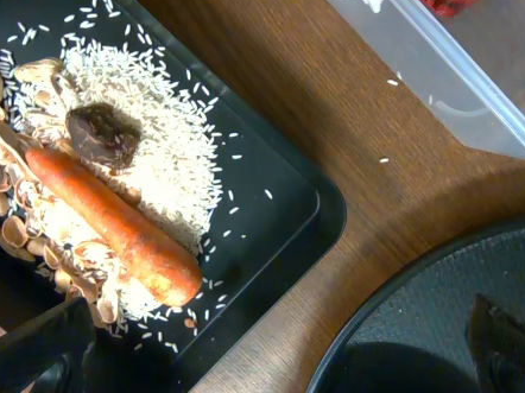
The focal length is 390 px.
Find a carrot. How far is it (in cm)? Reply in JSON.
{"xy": [159, 262], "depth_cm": 22.2}
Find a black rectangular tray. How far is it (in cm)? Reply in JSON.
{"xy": [286, 227], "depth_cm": 25.3}
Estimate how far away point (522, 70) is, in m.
0.247
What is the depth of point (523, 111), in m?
0.250
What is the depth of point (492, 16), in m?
0.242
